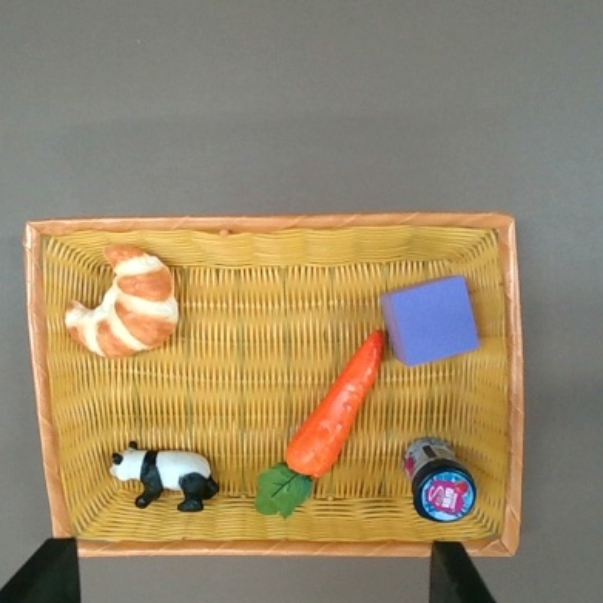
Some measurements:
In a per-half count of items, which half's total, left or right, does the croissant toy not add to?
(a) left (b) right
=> b
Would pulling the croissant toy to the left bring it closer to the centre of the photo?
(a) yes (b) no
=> b
